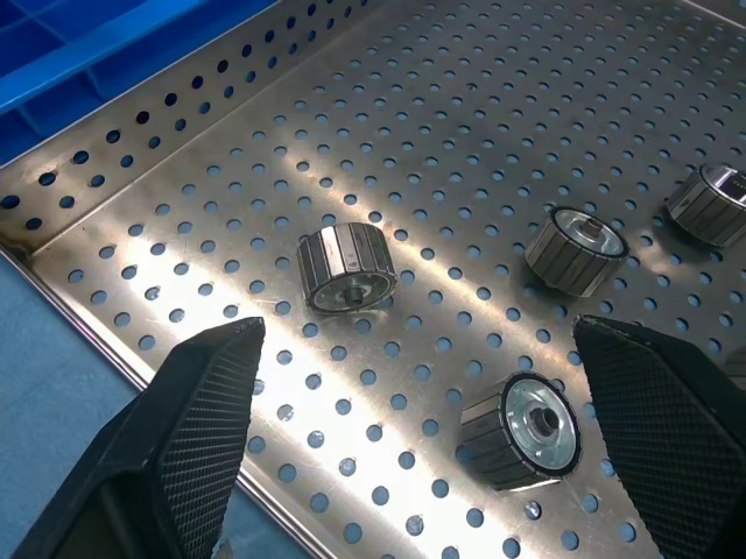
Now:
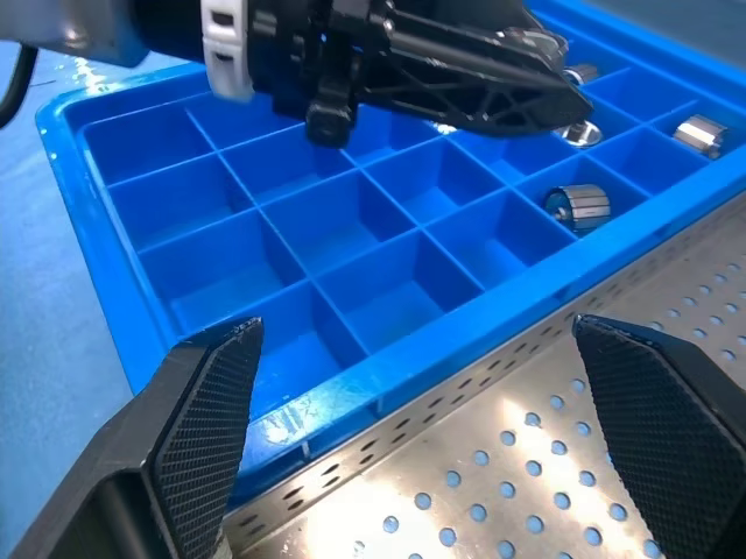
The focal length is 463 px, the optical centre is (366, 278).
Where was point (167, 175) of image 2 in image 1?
out of view
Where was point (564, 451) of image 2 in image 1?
[305, 135]
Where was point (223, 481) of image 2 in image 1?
on the gripper
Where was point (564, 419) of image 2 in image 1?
[305, 115]
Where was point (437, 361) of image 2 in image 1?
[133, 36]
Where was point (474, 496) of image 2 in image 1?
[231, 177]
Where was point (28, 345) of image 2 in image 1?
out of view
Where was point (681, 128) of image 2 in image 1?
out of view
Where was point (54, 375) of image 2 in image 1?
out of view
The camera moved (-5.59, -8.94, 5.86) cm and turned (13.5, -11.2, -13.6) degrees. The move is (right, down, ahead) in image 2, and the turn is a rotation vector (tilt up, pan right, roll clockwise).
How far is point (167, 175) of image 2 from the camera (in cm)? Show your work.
In image 1: out of view, so can't triangulate
Depth ≈ 23.8 cm
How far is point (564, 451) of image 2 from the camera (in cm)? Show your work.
In image 1: (305, 135)
Lens distortion: small
With the camera's turn undone = (305, 135) rotated by (-13.5, 11.2, 13.6) degrees = (417, 249)
Shift in y = 249 - 451 = -202 px
Pixels from centre = 249 - 278 = -29 px
Depth = (focal length · move down - pixels from centre · move ahead) / shift = (463 · (-8.94) - (-29) · 5.86) / (-202) = (-4139.22 - (-169.94)) / (-202) = -3969.28 / (-202) = 19.6 cm
